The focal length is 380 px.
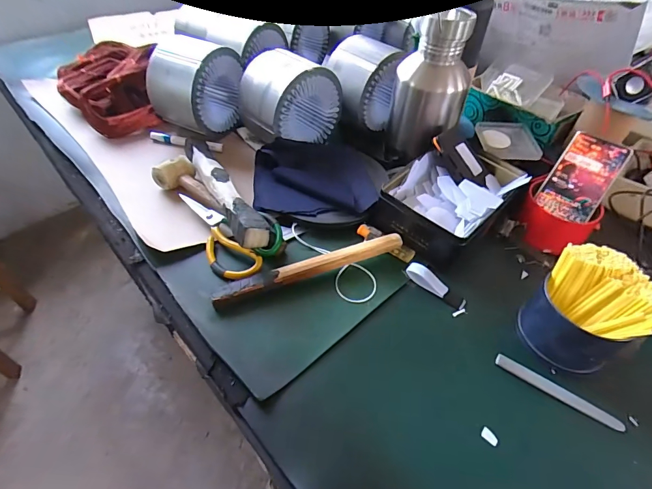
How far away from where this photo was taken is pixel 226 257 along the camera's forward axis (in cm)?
53.0

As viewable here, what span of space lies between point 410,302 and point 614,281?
21.7 centimetres

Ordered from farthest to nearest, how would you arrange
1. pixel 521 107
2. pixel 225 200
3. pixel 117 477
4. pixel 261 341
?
pixel 117 477 → pixel 521 107 → pixel 225 200 → pixel 261 341

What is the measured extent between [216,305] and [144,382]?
864mm

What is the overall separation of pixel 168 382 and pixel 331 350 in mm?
921

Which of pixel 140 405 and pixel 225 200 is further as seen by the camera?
pixel 140 405

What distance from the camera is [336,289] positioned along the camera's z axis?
18.99 inches

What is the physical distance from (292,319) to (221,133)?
1.454 feet

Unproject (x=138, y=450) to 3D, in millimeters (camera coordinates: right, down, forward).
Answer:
(-502, 551, 1006)

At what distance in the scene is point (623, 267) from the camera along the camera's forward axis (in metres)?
0.405

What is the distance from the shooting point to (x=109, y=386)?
1.109 metres

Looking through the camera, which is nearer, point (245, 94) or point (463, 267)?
point (463, 267)

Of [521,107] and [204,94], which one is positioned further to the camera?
[521,107]

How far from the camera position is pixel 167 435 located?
1036mm

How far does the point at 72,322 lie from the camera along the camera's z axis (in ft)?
4.119

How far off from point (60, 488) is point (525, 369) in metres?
1.111

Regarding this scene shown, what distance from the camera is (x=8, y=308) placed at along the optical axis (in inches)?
48.20

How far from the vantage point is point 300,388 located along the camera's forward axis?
39.3 centimetres

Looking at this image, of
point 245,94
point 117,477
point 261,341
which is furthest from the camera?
point 117,477

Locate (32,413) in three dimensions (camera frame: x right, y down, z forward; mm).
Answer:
(-840, 482, 1075)

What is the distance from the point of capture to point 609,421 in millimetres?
394

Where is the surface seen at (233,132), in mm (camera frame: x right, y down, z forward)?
(-186, -227, 759)

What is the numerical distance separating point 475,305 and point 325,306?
19.4cm
